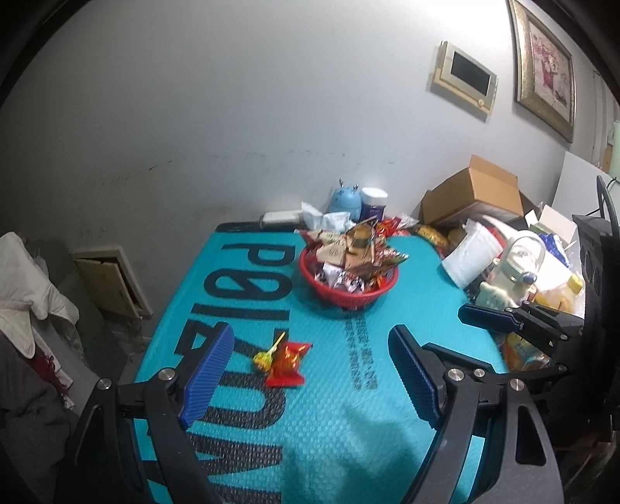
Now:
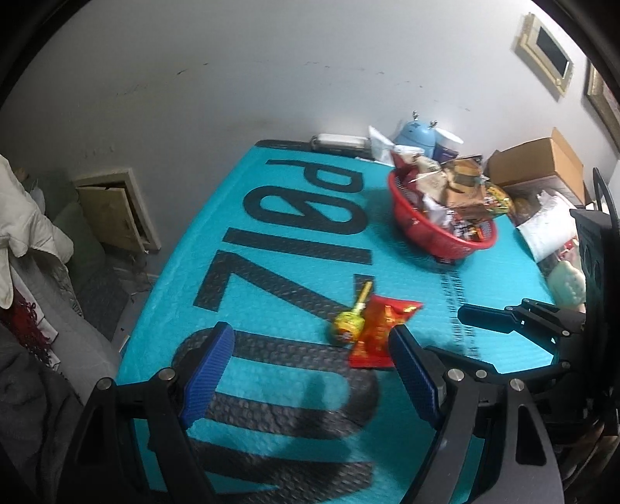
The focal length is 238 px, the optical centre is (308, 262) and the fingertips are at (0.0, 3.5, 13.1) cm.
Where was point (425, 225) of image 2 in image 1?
[322, 288]
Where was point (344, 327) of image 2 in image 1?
[257, 362]
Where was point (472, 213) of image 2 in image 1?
[364, 270]
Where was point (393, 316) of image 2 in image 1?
[290, 353]
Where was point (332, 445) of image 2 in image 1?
[253, 433]
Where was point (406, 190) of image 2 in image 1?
[311, 262]
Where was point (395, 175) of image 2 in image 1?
[307, 250]
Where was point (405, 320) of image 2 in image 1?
[299, 356]
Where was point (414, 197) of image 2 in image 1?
[318, 267]
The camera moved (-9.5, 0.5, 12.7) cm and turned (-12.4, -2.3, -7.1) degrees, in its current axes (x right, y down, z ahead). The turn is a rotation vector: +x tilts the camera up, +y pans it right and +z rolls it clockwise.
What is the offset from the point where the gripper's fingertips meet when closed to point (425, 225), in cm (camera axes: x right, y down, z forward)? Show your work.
In image 1: (322, 288)
Lens distortion: too large to triangulate
Estimated depth ≈ 23.5 cm
Right of the camera ≈ 12.7 cm
Down from the camera ≈ -4.0 cm
From the fingertips = (right, down, depth) - fingertips = (12.7, -4.0, 23.5) - (0.0, 3.5, 13.1) = (12.7, -7.5, 10.4) cm
Between the fingers? no
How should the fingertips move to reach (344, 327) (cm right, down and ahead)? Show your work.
In image 1: (257, 362)
Lens distortion: too large to triangulate
Estimated depth ≈ 18.5 cm
Right of the camera ≈ 2.9 cm
Down from the camera ≈ 5.3 cm
From the fingertips = (right, down, depth) - fingertips = (2.9, 5.3, 18.5) - (0.0, 3.5, 13.1) = (2.9, 1.8, 5.4) cm
Between the fingers? no
